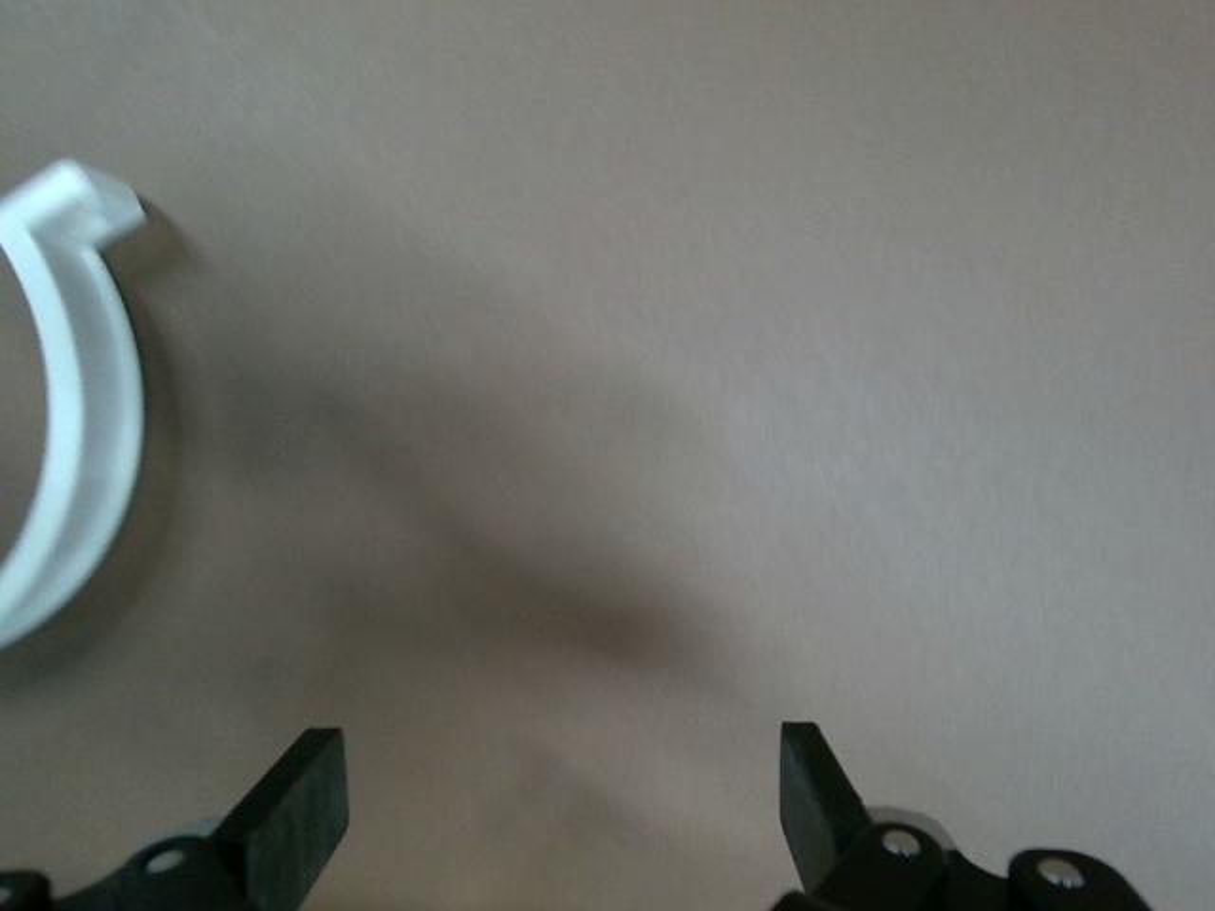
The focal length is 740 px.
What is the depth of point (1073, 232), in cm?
19.7
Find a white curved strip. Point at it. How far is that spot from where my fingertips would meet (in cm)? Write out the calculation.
Where the fingertips would meet: at (567, 741), depth ≈ 16.4 cm
White curved strip: at (61, 217), depth ≈ 17.9 cm
Ahead = object depth - fingertip depth = 17.9 - 16.4 = 1.5 cm
Right of the fingertips ≈ -12.5 cm
Down from the fingertips ≈ -12.3 cm
Total distance = √(ahead² + right² + down²) = √(1.5² + (-12.5)² + (-12.3)²) = 17.6 cm
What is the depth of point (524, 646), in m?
0.207
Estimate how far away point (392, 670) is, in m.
0.208
